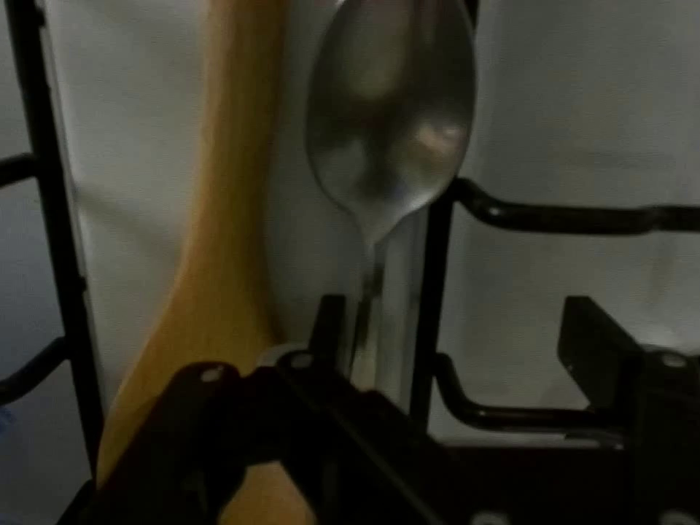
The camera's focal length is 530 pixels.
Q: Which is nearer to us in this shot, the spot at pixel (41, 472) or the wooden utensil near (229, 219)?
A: The wooden utensil near (229, 219) is closer to the camera.
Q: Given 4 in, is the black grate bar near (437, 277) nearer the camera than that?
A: no
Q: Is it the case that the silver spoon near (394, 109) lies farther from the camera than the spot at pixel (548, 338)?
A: no
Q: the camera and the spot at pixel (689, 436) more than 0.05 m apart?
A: yes
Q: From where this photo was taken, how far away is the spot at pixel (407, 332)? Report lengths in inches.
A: 7.2 in.
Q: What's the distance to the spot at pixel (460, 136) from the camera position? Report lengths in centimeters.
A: 14.1 cm from the camera.
